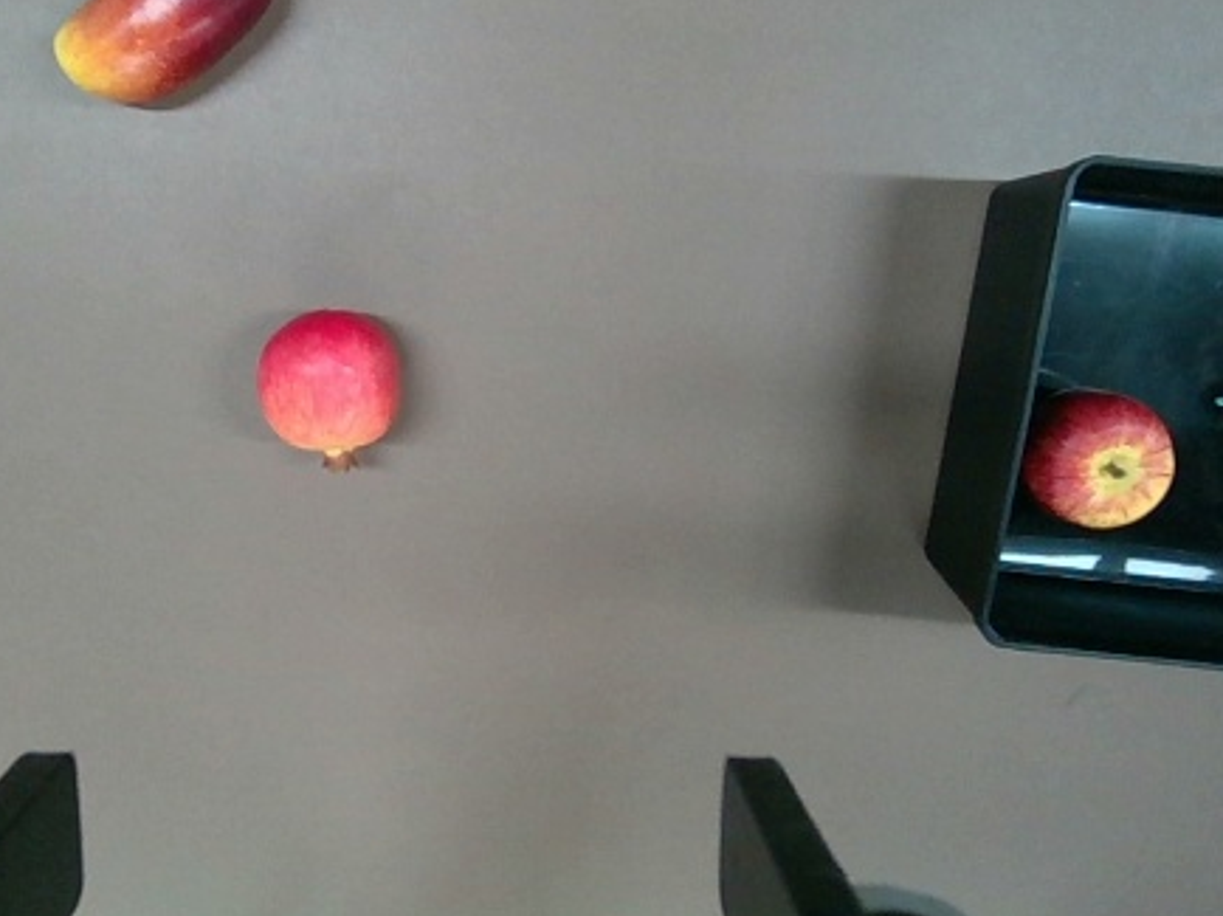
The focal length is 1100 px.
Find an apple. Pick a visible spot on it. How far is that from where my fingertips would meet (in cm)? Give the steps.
Where the fingertips would meet: pixel (399, 814), depth ≈ 16.4 cm
Apple: pixel (1100, 446), depth ≈ 55.9 cm
Ahead = object depth - fingertip depth = 55.9 - 16.4 = 39.5 cm
Right of the fingertips ≈ 33.6 cm
Down from the fingertips ≈ -3.9 cm
Total distance = sqrt(ahead^2 + right^2 + down^2) = sqrt(39.5^2 + 33.6^2 + (-3.9)^2) = 52.0 cm
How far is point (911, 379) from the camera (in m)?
0.625
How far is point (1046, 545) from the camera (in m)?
0.640
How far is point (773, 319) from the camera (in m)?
0.620
